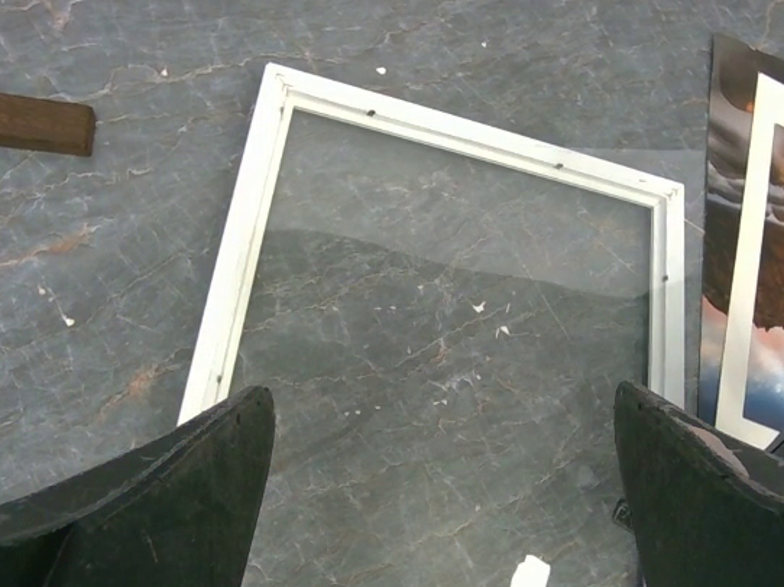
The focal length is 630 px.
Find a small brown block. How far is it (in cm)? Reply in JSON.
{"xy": [23, 123], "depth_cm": 38.2}
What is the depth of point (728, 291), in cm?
53.5
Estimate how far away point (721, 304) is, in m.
0.530
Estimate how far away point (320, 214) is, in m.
0.441
